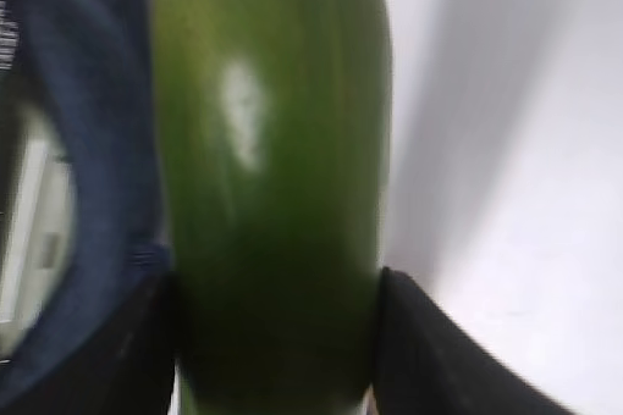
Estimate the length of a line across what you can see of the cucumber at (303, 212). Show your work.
Physical size: about 3.7 cm
Opposite edges: (169, 212), (378, 212)
Size in the image = 378 - 169 = 209 px
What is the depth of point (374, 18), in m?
0.094
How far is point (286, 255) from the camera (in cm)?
9.7
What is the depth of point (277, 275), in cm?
9.9
